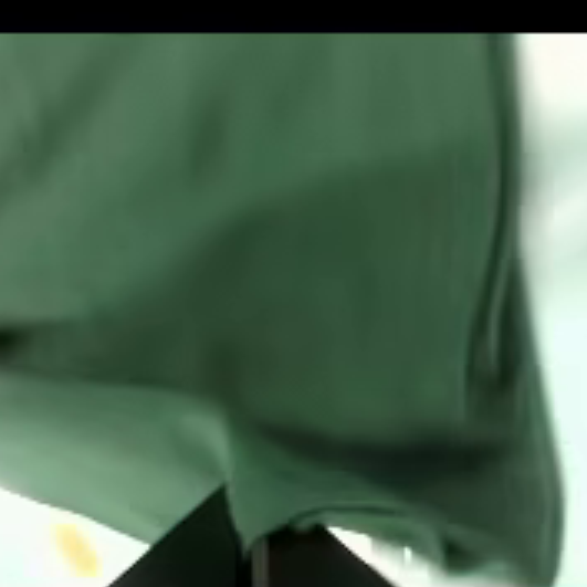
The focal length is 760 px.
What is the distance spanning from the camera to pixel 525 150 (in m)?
0.18

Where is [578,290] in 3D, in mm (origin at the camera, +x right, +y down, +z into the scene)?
(66, -1, 182)

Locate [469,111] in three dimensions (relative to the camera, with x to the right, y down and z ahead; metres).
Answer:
(0.041, -0.043, 0.186)

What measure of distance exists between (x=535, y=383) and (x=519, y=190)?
5.0 centimetres

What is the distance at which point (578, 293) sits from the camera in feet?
0.60

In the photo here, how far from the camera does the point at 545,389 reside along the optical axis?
0.20 metres

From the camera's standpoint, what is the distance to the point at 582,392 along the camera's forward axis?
7.49 inches

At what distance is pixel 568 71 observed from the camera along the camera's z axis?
6.59 inches

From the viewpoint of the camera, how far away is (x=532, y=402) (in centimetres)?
20.1

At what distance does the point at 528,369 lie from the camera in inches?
7.77

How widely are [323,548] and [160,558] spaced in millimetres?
31

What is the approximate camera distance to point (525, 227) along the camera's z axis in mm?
185

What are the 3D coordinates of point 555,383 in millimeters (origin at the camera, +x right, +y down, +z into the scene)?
(65, 23, 194)

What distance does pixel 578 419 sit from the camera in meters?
0.19

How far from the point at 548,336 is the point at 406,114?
65mm
